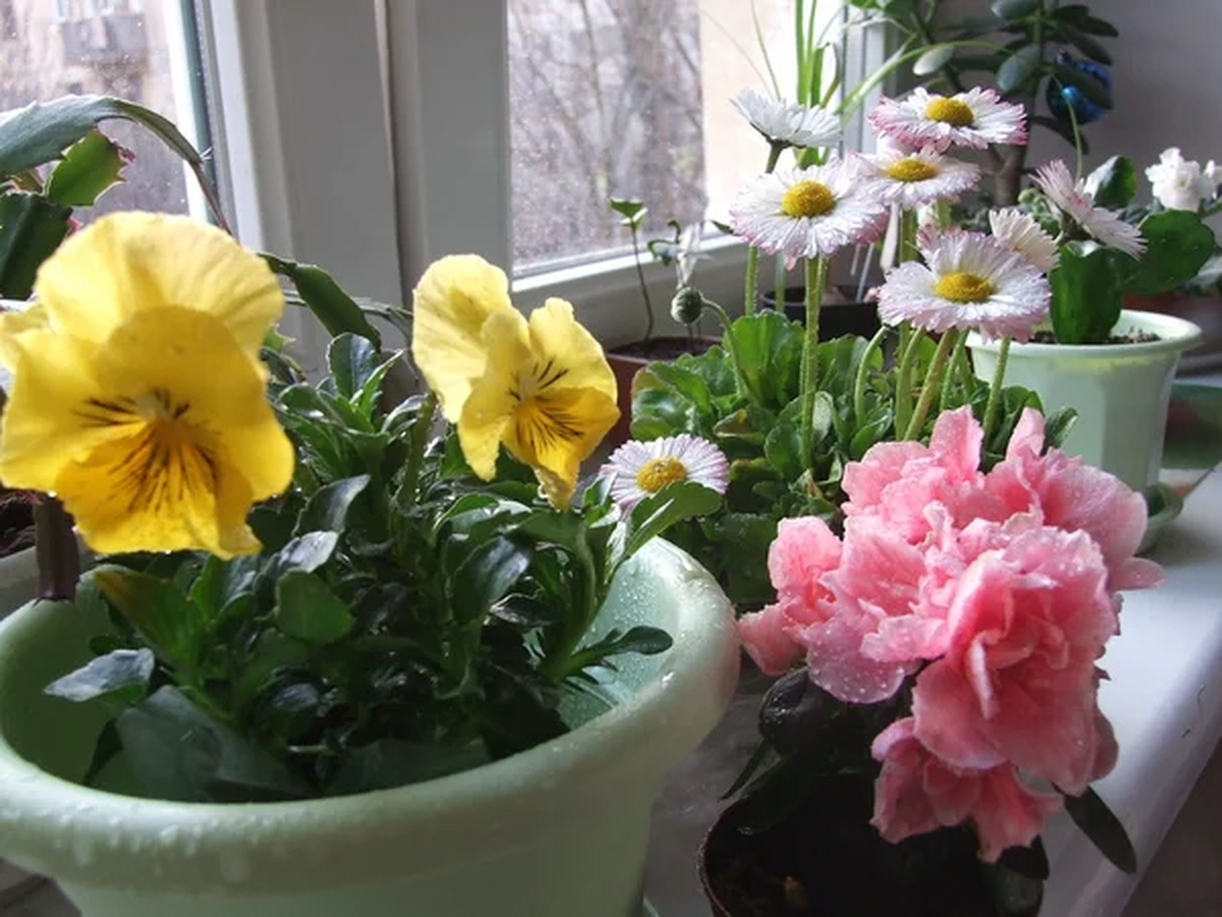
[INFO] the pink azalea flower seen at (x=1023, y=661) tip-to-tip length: 6.2 centimeters
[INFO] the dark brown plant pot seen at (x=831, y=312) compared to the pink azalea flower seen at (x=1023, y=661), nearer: the pink azalea flower
